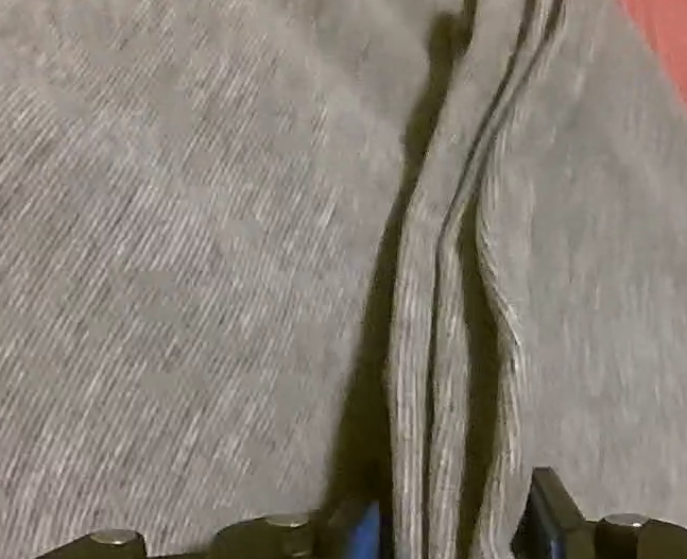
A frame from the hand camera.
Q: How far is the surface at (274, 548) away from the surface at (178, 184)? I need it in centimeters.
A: ~7.8cm
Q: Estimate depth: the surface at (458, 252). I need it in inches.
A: ~6.5in
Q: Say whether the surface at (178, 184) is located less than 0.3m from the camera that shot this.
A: yep
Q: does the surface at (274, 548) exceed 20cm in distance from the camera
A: nope
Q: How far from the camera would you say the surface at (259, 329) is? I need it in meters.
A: ~0.147m
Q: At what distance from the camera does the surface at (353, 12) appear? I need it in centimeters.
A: ~19.6cm
